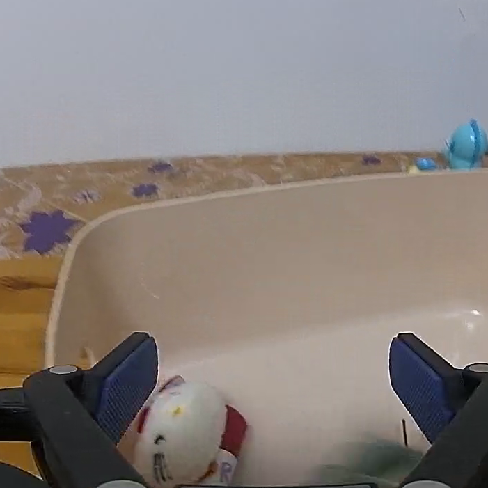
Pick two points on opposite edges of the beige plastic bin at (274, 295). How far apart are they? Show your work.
Real size ≈ 15.7 cm
Opposite edges: (353, 178), (390, 437)
Size in the image = √((390 − 353)² + (437 − 178)²) = 262 px
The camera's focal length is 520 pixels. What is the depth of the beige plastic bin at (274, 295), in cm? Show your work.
Distance from the camera = focal length × real size / size in the image = 520 × 15.7 / 262 = 31.2 cm
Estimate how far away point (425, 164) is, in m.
0.556
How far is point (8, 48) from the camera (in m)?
0.511
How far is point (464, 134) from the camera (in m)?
0.557
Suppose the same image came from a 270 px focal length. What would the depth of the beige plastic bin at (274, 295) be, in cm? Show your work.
Distance from the camera = focal length × real size / size in the image = 270 × 15.7 / 262 = 16.2 cm
